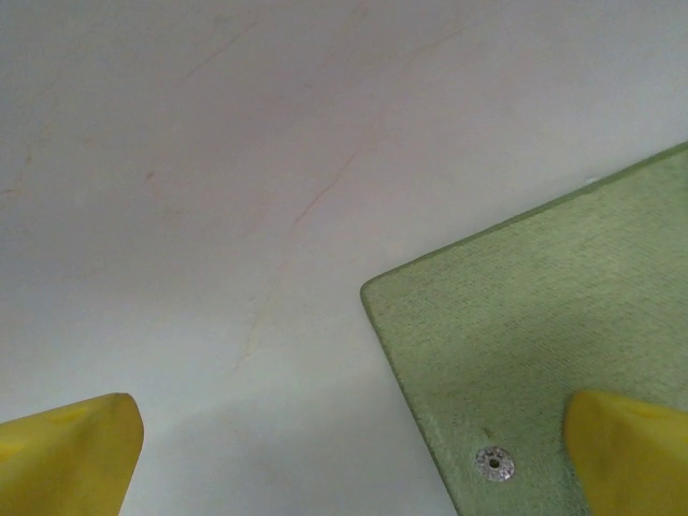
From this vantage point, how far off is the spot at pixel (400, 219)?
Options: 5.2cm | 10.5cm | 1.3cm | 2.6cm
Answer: 10.5cm
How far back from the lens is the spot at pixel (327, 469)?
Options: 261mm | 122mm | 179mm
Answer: 122mm
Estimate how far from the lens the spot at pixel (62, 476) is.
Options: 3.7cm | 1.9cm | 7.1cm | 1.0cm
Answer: 7.1cm
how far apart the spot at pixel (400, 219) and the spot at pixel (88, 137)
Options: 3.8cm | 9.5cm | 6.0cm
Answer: 9.5cm
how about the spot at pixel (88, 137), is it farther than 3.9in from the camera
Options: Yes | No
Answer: Yes
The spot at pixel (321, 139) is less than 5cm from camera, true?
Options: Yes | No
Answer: No
